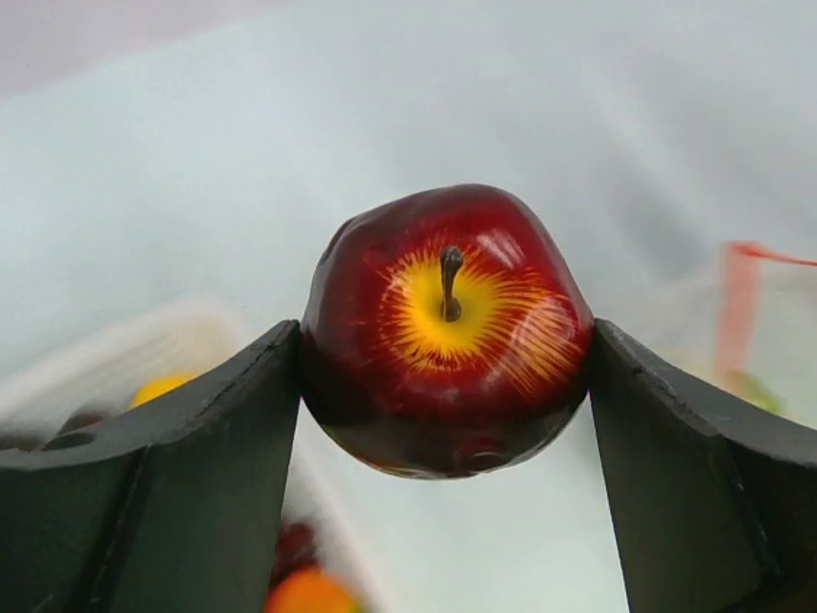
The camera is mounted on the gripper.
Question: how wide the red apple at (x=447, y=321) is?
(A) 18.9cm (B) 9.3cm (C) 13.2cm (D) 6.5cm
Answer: (D)

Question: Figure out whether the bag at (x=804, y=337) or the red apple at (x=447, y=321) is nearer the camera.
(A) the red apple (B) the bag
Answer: (A)

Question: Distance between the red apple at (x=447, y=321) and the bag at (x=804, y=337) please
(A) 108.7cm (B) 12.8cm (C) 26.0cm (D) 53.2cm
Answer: (D)

